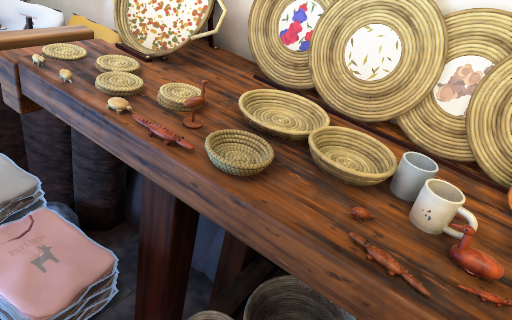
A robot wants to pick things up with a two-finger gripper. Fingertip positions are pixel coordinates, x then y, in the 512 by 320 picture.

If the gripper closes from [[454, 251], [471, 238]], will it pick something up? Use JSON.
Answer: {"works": true}

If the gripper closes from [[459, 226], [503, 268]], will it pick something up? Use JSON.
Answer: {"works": false, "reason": "slips"}

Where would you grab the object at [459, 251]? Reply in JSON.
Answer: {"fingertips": [[452, 232], [506, 278]]}

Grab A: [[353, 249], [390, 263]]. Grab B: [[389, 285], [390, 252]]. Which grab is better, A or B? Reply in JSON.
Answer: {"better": "B", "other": "finger_hits_object"}

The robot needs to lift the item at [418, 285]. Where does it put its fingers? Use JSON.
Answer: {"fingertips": [[368, 272], [398, 255]]}

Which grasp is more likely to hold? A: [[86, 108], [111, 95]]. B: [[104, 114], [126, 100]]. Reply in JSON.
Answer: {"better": "B", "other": "misses"}

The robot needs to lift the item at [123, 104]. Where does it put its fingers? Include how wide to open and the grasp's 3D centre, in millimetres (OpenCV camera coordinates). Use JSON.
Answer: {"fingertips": [[97, 111], [140, 108]], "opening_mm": 79, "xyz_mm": [-258, -95, 717]}

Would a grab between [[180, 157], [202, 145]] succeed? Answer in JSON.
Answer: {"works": false, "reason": "off_balance"}

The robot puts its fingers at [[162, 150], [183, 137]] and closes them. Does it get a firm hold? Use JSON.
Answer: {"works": true}

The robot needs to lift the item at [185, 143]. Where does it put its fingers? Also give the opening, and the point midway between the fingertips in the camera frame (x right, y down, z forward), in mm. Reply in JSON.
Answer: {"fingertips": [[150, 143], [172, 130]], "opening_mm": 61, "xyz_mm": [-166, -41, 670]}

